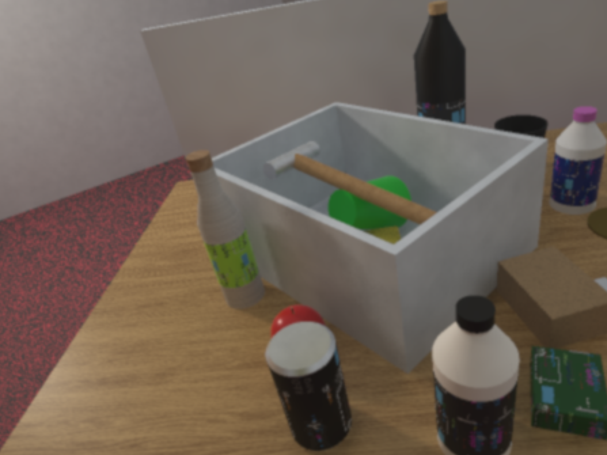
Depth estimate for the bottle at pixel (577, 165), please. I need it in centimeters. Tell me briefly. That's 66.2 centimetres.
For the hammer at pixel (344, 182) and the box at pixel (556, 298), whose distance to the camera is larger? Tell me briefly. The hammer, it's more distant.
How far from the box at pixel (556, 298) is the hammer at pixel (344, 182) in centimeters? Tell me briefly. approx 31.8 centimetres
